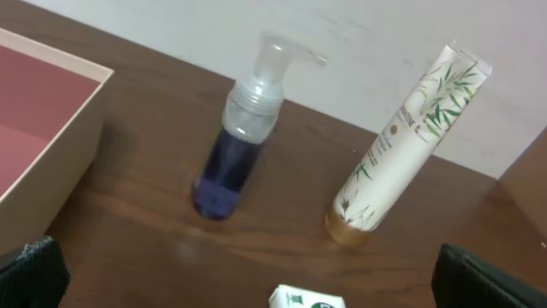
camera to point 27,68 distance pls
About 29.1 cm.

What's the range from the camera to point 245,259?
Depth: 32.9 cm.

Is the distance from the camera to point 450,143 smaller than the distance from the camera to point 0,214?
no

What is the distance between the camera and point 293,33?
Estimated at 57.0 cm.

